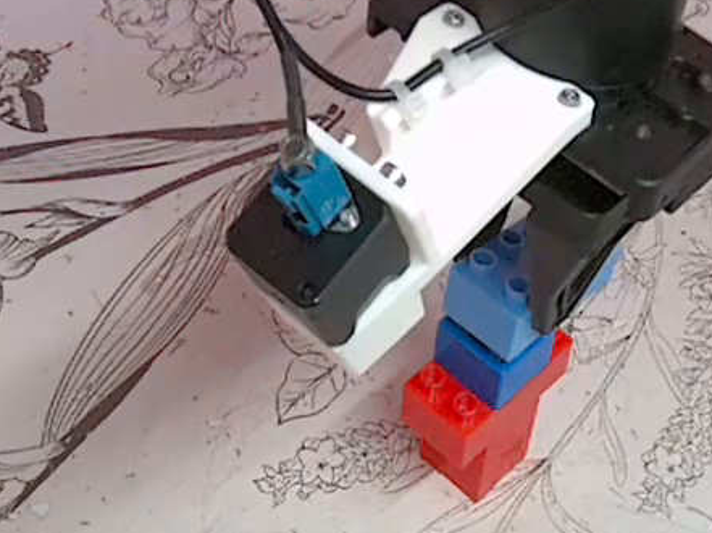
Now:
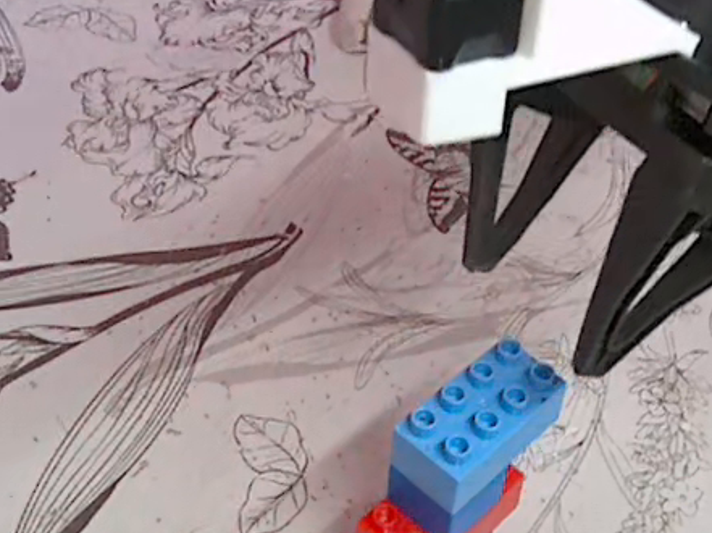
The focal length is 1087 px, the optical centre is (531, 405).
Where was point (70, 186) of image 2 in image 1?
[106, 59]
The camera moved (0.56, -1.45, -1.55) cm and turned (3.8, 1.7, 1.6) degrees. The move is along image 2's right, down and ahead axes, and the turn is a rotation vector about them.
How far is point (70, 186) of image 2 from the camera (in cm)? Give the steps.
Match in image 1: (106, 59)
Lens distortion: small, but non-square pixels can throw off triangulation
Depth by eye ≈ 57.8 cm
